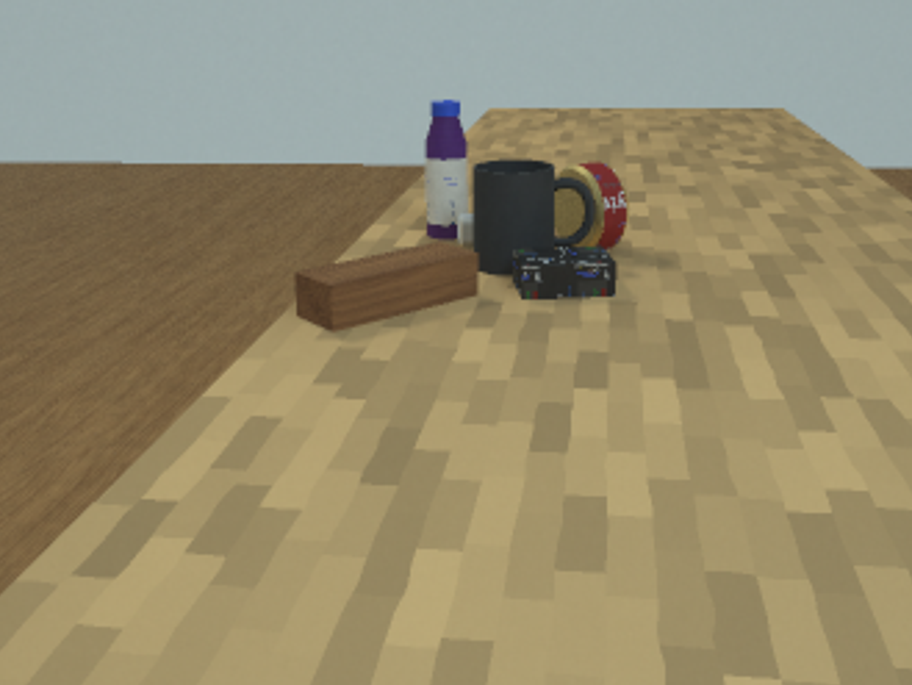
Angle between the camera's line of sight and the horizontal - 19 degrees
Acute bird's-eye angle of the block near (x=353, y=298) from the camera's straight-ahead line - 51 degrees
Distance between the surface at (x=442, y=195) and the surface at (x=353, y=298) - 0.288 meters
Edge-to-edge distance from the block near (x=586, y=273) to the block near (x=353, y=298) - 0.034 meters
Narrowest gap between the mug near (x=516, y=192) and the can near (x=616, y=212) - 0.011 meters
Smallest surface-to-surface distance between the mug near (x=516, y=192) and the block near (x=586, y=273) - 0.017 meters
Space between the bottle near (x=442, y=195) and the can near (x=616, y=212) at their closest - 0.093 meters
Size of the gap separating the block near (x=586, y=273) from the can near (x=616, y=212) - 0.058 meters
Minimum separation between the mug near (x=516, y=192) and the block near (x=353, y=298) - 0.049 meters
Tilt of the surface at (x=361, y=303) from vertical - 0 degrees
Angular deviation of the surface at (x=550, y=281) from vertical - 0 degrees
